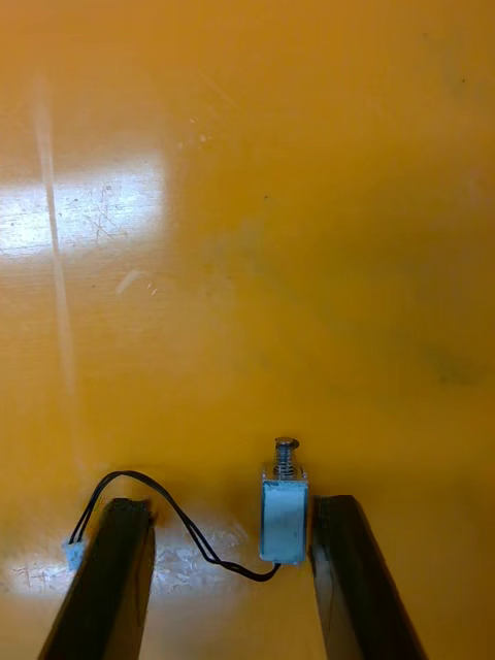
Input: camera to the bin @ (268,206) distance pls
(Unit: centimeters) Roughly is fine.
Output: Estimated at 10 centimeters.
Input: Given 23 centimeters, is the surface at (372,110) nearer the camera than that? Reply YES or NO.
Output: YES
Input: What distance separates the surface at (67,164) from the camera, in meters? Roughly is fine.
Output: About 0.10 meters from the camera.
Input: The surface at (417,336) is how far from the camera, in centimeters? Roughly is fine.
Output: Somewhere near 10 centimeters.
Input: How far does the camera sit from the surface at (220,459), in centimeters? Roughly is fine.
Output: Approximately 11 centimeters.
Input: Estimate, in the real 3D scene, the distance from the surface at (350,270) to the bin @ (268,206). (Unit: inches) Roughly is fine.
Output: About 1 inch, straight-line.
